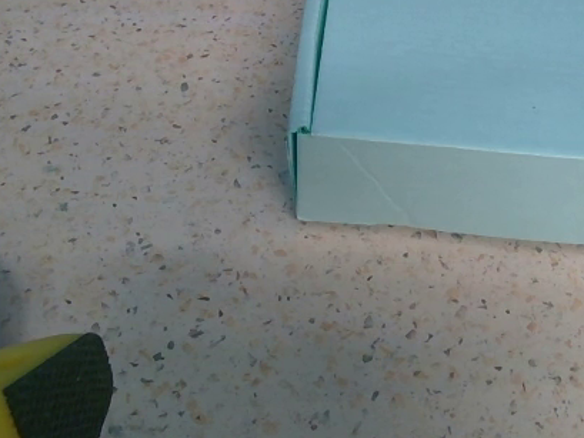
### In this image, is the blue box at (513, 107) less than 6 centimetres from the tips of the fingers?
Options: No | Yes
No

